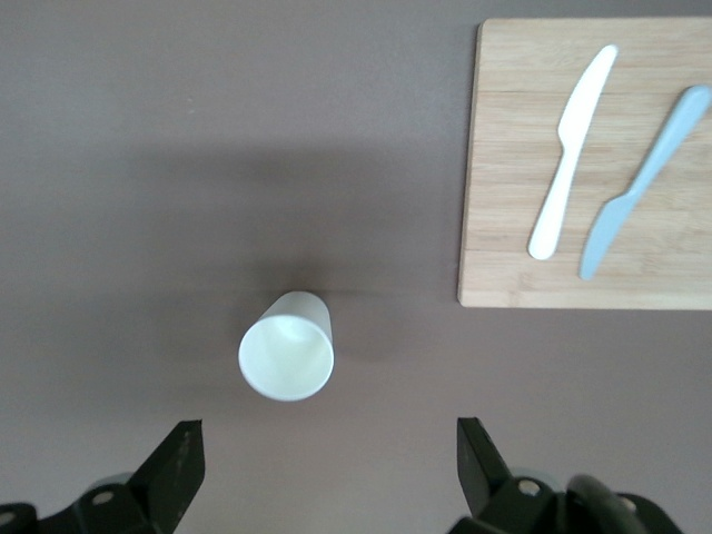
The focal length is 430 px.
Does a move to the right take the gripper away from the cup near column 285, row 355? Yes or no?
yes
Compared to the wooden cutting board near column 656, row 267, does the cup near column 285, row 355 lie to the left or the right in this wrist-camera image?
left
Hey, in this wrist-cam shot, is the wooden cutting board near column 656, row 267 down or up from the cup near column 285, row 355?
up
